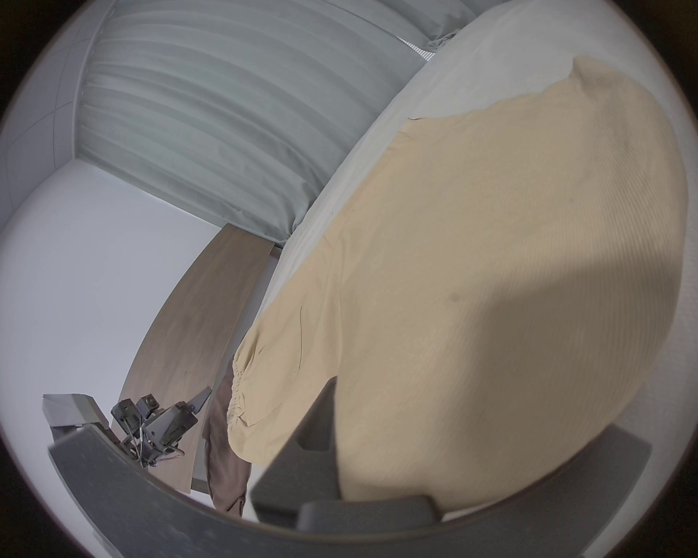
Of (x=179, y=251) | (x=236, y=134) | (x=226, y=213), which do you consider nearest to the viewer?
(x=236, y=134)

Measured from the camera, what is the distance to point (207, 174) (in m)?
0.938

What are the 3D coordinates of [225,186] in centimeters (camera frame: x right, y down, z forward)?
(-80.1, -60.8, 101.7)

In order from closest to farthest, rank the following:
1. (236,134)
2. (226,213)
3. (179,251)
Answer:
1. (236,134)
2. (179,251)
3. (226,213)

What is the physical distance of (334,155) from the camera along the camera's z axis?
3.020 feet

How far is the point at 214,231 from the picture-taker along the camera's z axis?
1.167 meters

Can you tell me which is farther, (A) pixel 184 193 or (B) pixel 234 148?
(A) pixel 184 193

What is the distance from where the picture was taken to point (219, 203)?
1.101 m

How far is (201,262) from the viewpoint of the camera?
0.936m

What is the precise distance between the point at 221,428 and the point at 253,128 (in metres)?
1.286

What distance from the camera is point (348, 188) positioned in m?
0.400

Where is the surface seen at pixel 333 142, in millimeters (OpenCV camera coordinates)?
(-76, -738, 876)

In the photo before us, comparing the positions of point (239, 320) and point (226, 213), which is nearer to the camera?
point (239, 320)

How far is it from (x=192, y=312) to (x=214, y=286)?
195 mm

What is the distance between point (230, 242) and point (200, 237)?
241mm

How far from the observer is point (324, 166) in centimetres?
95.8

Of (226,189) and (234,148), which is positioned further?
(226,189)

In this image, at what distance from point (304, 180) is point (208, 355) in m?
1.043

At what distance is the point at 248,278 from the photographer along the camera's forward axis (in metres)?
1.062

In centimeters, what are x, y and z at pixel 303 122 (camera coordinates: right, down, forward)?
(-22.9, -81.2, 78.5)

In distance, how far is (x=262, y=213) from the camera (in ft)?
3.826

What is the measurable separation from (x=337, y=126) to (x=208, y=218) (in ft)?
3.495

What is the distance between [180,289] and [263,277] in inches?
19.49
